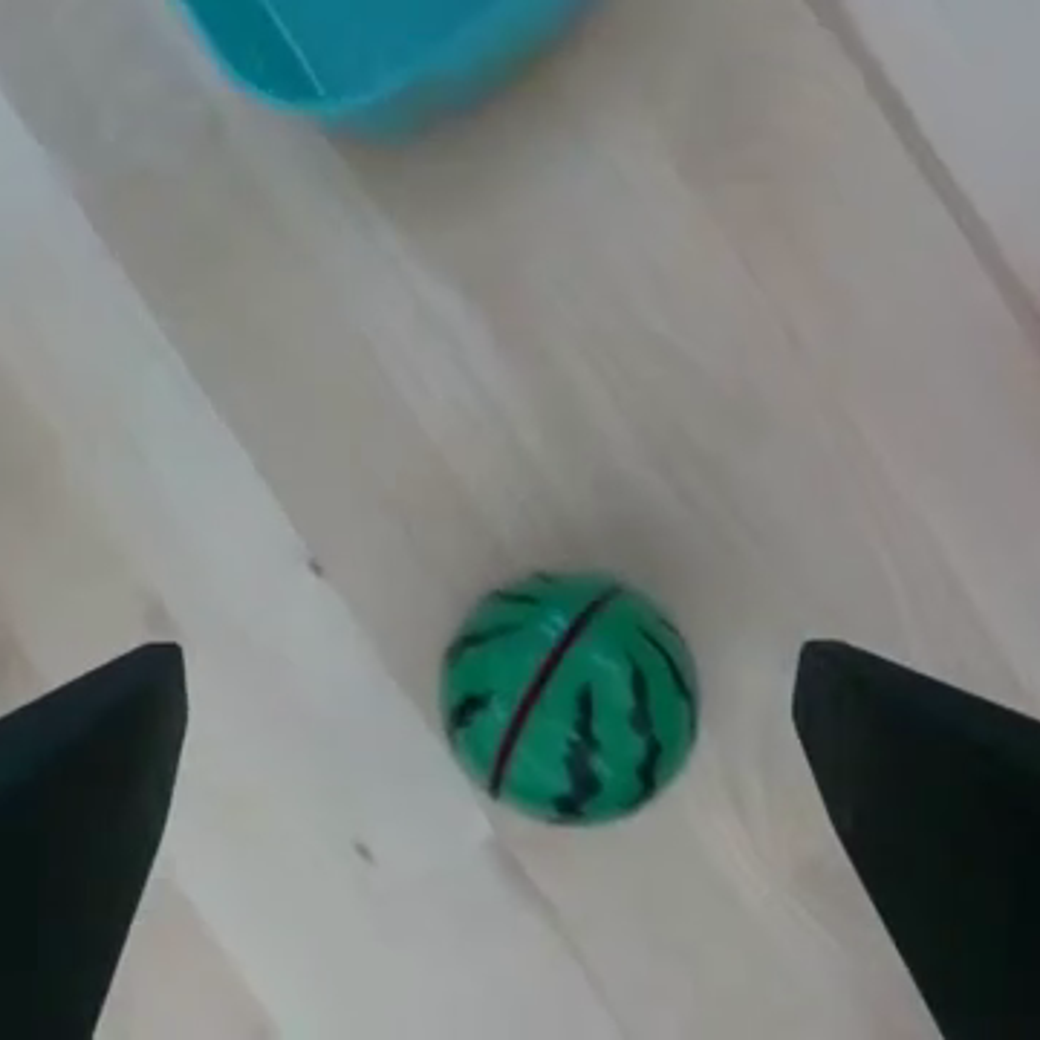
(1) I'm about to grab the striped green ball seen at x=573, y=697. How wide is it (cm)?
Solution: 6 centimeters
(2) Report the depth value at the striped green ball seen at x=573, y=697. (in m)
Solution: 0.20 meters
